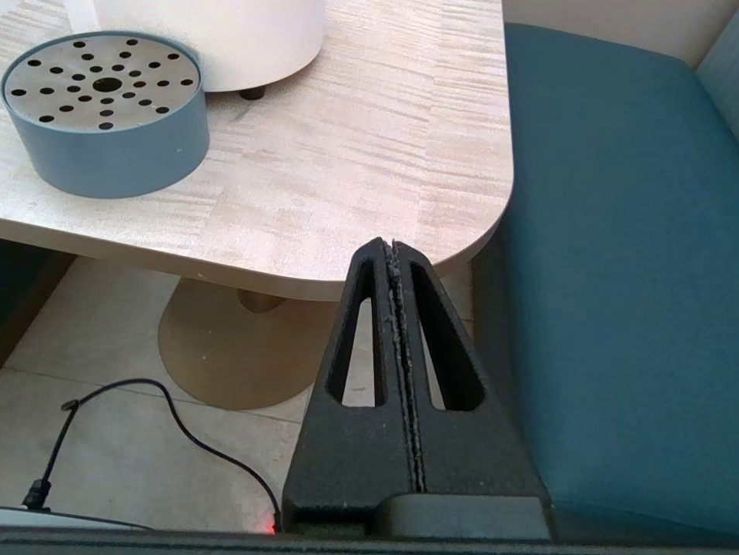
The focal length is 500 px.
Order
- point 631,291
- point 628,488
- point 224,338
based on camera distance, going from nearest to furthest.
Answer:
point 628,488
point 631,291
point 224,338

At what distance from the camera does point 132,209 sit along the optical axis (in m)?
0.30

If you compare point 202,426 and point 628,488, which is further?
point 202,426

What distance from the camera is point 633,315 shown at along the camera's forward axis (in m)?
0.69

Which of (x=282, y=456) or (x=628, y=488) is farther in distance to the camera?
(x=282, y=456)

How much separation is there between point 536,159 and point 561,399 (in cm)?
46.8

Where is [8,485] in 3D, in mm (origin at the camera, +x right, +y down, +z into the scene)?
(-629, 361, 810)

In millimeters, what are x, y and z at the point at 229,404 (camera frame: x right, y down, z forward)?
(-279, 249, 952)

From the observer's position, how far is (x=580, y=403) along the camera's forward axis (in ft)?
1.97

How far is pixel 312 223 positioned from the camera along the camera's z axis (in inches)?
12.33

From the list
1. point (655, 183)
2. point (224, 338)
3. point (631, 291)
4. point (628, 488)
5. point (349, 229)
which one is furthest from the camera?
point (224, 338)

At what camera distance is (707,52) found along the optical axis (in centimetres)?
144.4

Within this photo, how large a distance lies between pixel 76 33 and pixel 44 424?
81.5 cm

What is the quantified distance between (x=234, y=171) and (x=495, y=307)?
1.855ft

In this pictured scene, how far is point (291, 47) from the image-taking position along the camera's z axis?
38.0 cm

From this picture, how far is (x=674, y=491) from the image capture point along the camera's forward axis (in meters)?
0.56

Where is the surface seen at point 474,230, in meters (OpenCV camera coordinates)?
(0.069, -0.031, 0.331)

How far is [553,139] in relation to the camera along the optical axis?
0.95 m

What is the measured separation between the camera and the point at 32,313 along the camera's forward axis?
0.97 m

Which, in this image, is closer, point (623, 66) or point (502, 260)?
point (502, 260)

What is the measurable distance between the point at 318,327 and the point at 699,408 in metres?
0.70

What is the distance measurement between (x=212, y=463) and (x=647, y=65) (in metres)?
1.29

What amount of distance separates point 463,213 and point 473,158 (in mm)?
66
